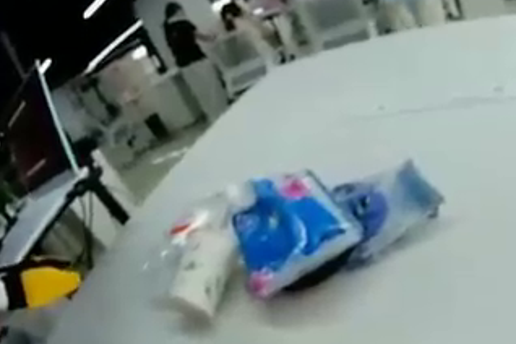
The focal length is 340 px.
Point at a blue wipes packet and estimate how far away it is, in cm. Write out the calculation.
Location: (289, 226)
Edge pixels: (241, 250), (331, 198)
Span in pixels = √((331 − 241)² + (250 − 198)²) = 104 px
True span ≈ 10.5 cm
Depth = focal length × true span ÷ span in pixels = 340 × 10.5 ÷ 104 = 34.3 cm
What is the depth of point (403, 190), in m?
0.352
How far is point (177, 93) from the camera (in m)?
3.416
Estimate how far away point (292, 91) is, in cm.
84.5
